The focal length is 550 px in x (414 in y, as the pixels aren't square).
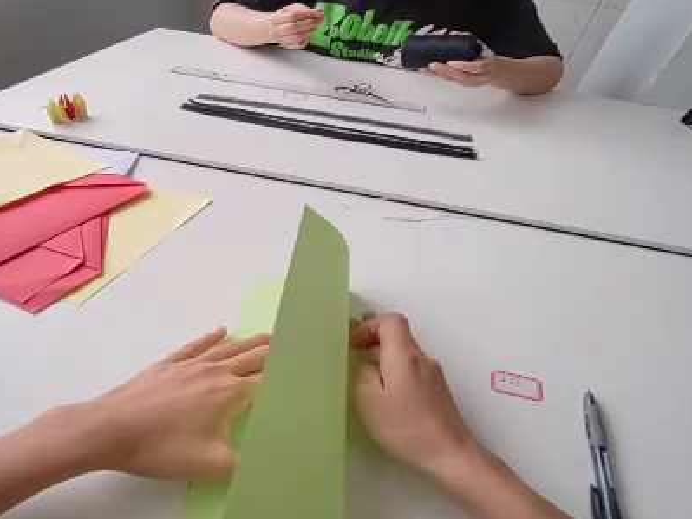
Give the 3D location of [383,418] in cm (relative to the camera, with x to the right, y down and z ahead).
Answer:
(2.1, 12.3, 32.3)

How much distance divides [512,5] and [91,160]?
815 mm

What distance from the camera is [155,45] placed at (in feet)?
3.065

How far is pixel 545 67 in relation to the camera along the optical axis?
3.227 feet

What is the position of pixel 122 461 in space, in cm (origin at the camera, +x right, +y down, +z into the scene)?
(-11.6, 13.9, 27.6)

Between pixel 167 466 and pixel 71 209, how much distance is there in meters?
0.346

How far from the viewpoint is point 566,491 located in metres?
0.355

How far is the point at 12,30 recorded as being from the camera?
3.435ft

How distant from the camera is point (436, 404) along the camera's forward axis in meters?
0.327

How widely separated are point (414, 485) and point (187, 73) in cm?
81.1

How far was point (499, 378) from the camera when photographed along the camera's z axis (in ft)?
1.400

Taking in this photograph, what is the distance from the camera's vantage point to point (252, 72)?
0.884 metres

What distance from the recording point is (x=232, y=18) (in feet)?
3.139

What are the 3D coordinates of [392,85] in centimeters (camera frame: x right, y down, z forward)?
(7.6, -38.8, 93.0)

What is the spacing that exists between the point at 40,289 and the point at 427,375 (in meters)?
0.313

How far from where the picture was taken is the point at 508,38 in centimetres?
99.0
